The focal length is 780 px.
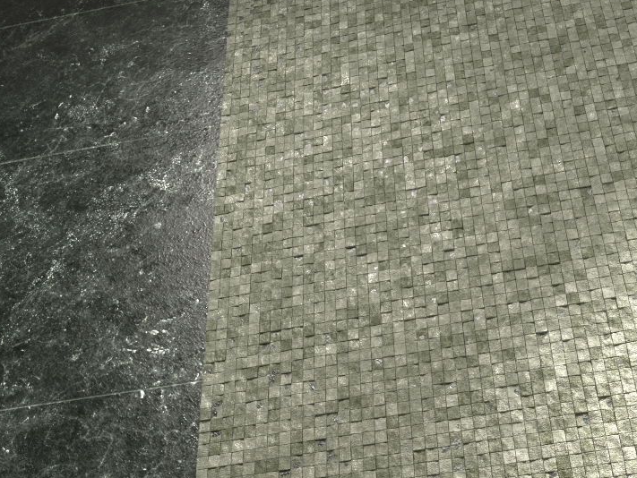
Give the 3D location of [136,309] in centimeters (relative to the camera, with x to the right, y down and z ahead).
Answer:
(-33, 13, 158)

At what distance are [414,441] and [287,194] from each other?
1.84 ft

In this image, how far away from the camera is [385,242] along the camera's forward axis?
4.80 feet

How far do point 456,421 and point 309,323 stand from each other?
326 mm

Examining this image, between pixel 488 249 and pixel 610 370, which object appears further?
pixel 488 249

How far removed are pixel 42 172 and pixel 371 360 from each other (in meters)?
0.89

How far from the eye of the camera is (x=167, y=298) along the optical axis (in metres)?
1.57

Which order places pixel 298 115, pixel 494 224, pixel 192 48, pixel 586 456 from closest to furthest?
pixel 586 456 < pixel 494 224 < pixel 298 115 < pixel 192 48

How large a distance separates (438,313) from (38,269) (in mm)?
827

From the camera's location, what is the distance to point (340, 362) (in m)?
1.38

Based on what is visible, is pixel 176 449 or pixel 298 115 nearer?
pixel 176 449

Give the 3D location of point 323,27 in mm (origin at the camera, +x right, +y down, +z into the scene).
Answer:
(12, -476, 1766)

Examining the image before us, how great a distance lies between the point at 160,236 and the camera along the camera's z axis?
1639 mm

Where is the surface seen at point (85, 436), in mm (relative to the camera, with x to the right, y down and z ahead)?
(-396, 342, 1487)

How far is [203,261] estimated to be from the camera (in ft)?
5.18

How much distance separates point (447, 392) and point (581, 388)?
0.22m

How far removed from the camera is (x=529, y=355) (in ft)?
4.18

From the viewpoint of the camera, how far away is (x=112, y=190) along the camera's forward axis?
1736mm

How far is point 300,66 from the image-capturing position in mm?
1736

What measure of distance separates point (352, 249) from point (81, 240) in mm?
574

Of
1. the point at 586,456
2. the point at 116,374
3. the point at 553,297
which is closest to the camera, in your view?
the point at 586,456

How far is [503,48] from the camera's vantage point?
1580 millimetres

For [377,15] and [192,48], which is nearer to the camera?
[377,15]
